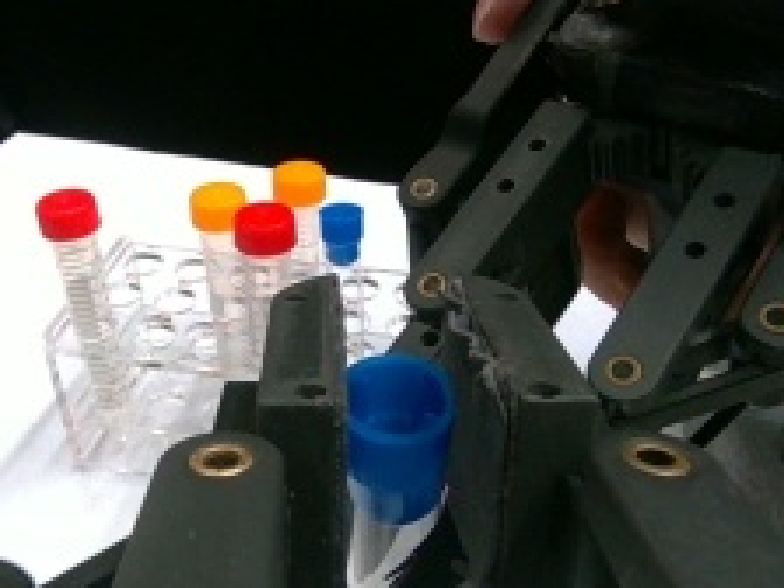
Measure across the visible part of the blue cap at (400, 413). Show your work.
Real span ≈ 2.0 cm
Edges: (400, 355), (400, 523)
Apparent span = 523 - 355 = 168 px
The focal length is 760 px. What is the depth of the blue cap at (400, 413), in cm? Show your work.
Distance = focal length × real span / apparent span = 760 × 2.0 / 168 = 9.0 cm
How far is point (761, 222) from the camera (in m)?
0.123
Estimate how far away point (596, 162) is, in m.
0.154
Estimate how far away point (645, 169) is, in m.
0.150
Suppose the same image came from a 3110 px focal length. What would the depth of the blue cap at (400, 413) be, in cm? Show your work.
Distance = focal length × real span / apparent span = 3110 × 2.0 / 168 = 37.0 cm
